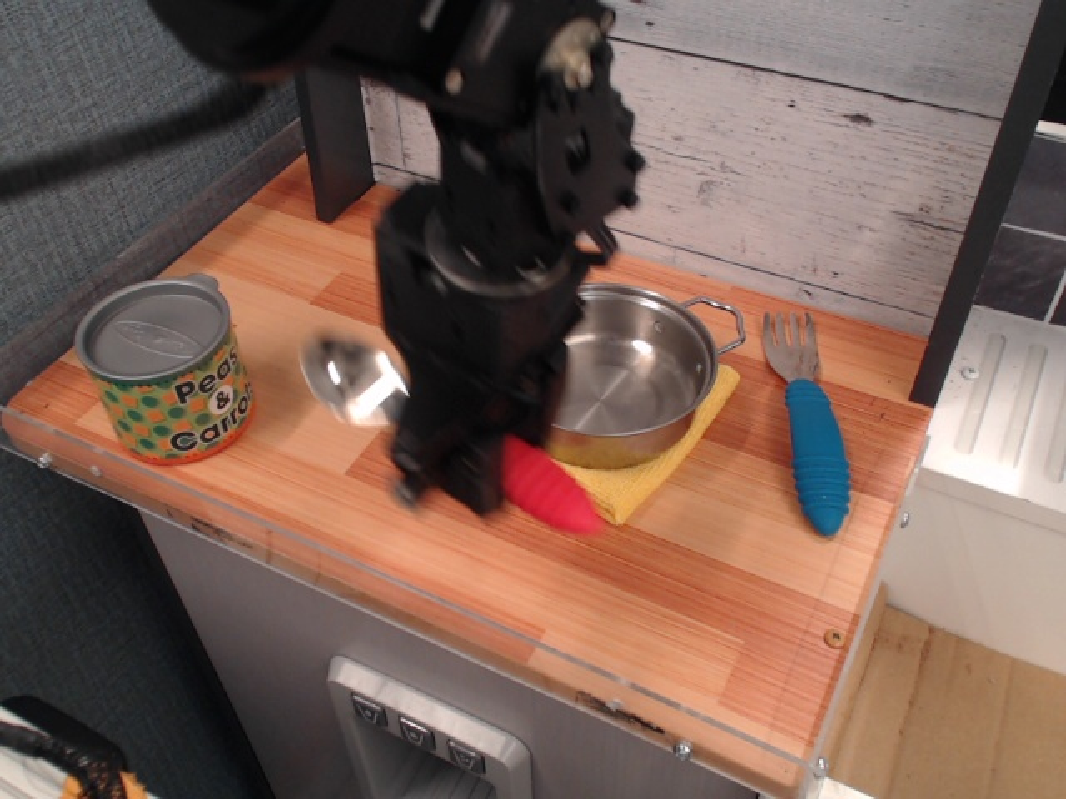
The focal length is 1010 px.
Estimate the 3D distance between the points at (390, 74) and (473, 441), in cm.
14.1
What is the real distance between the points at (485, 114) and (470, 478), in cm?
14.1
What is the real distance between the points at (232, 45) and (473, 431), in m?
0.169
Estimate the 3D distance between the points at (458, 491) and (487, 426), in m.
0.046
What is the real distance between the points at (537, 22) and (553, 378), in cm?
15.2
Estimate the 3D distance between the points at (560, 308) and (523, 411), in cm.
4.9
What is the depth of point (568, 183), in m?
0.251
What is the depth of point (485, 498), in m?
0.338
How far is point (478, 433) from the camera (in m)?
0.314
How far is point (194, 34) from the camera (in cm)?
16.4
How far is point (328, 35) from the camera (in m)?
0.161
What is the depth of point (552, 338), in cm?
34.1
